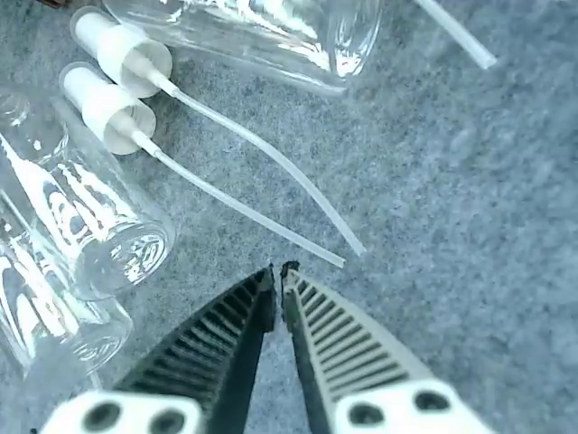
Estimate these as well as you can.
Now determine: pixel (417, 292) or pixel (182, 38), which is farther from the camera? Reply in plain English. The more distant is pixel (182, 38).
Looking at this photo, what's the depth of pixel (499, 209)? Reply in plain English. Maybe 11 centimeters.
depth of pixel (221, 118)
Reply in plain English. Depth: 15 centimeters.
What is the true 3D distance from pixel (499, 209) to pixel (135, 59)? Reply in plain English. Best guess: 13 centimeters.
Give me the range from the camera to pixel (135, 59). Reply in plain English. 15 centimeters or so.
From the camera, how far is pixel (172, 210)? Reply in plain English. That's 16 centimeters.
